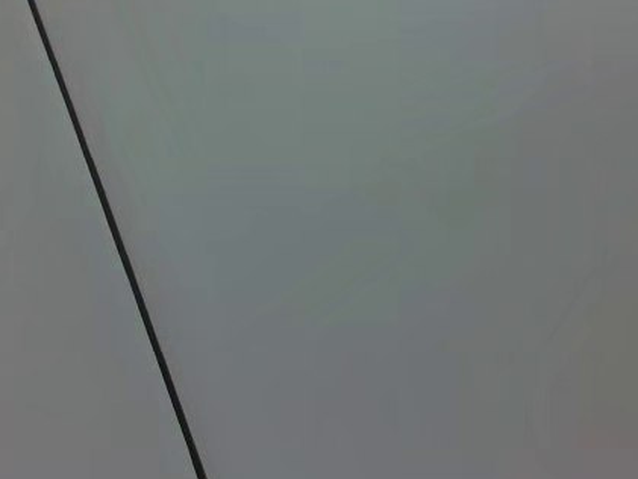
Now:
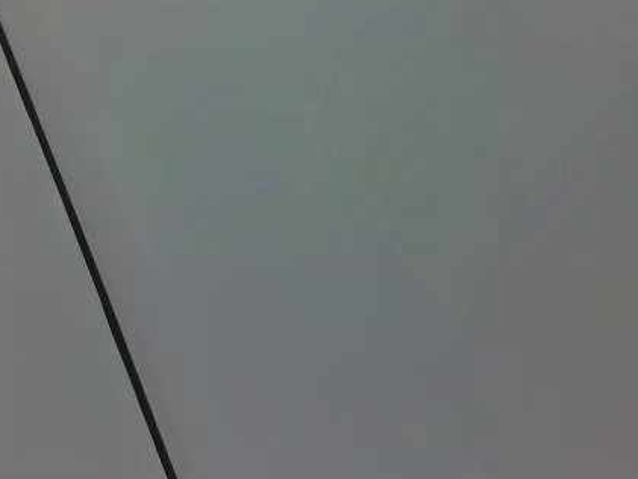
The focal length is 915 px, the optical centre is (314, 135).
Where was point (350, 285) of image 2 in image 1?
[424, 439]
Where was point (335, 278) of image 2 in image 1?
[409, 431]
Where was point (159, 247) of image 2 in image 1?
[243, 400]
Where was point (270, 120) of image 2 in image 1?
[345, 275]
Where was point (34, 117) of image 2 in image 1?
[130, 274]
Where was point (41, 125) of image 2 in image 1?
[136, 281]
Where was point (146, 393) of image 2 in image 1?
out of view
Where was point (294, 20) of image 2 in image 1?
[366, 179]
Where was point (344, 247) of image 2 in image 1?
[417, 400]
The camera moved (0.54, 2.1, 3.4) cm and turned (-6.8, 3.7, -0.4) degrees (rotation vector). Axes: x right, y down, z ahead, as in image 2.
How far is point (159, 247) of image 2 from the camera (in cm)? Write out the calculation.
Match in image 1: (243, 400)
Lens distortion: small
With the camera's turn undone = (243, 400) rotated by (6.8, -3.7, 0.4) degrees = (184, 286)
Parallax in y = 286 - 247 = 39 px
Pixels from centre = 286 - 135 = 151 px
Depth = (focal length * move down - pixels from centre * move ahead) / parallax = (915 * 2.1 - 151 * 3.4) / 39 = (1921.5 - 513.4) / 39 = 1408.1 / 39 = 36.1 cm
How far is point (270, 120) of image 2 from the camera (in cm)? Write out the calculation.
Match in image 1: (345, 275)
Lens distortion: small
With the camera's turn undone = (345, 275) rotated by (6.8, -3.7, 0.4) degrees = (285, 165)
Parallax in y = 165 - 120 = 45 px
Pixels from centre = 165 - 135 = 30 px
Depth = (focal length * move down - pixels from centre * move ahead) / parallax = (915 * 2.1 - 30 * 3.4) / 45 = (1921.5 - 102) / 45 = 1819.5 / 45 = 40.4 cm
